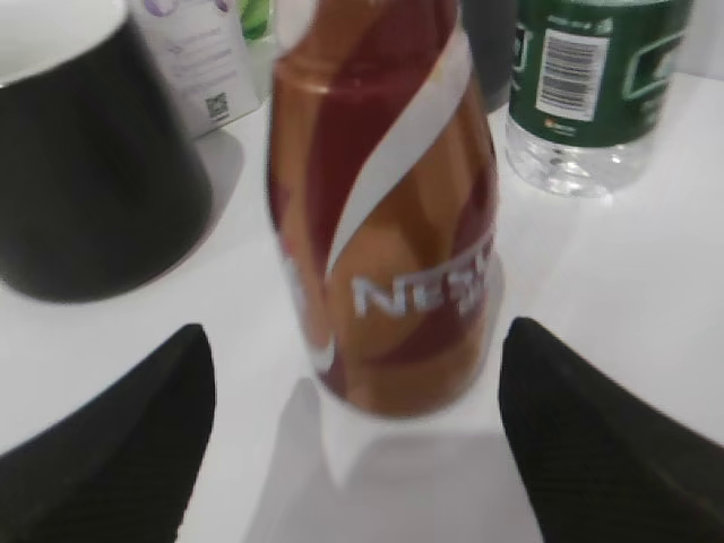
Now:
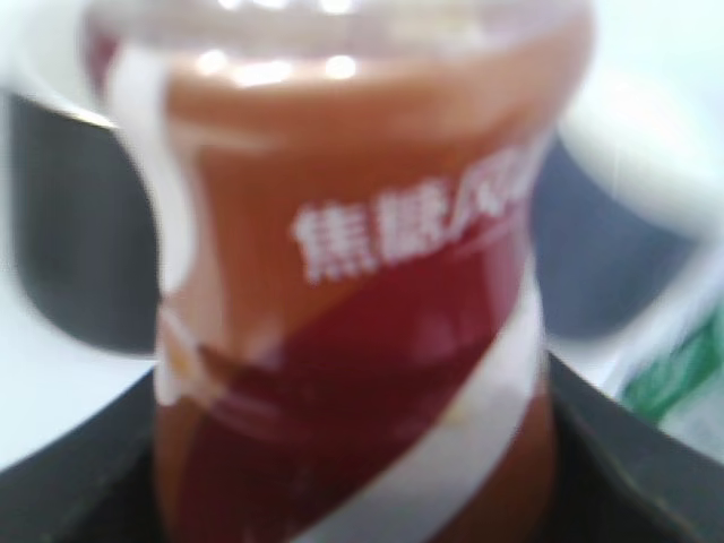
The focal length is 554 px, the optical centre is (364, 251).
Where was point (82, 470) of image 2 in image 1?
on the gripper
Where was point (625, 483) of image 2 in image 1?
on the gripper
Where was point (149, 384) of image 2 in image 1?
on the gripper
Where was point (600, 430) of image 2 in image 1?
on the gripper
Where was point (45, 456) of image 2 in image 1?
on the gripper
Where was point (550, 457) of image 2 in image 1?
on the gripper
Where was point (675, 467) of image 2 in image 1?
on the gripper
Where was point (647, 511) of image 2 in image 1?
on the gripper
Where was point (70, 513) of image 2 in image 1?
on the gripper
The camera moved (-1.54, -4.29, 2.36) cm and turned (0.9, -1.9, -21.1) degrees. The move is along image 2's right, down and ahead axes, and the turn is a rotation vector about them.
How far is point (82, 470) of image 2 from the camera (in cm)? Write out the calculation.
In image 1: it moves with the camera, so can't triangulate
Depth by eye ≈ 7.0 cm
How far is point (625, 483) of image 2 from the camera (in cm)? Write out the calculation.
In image 1: it moves with the camera, so can't triangulate
Depth by eye ≈ 6.5 cm
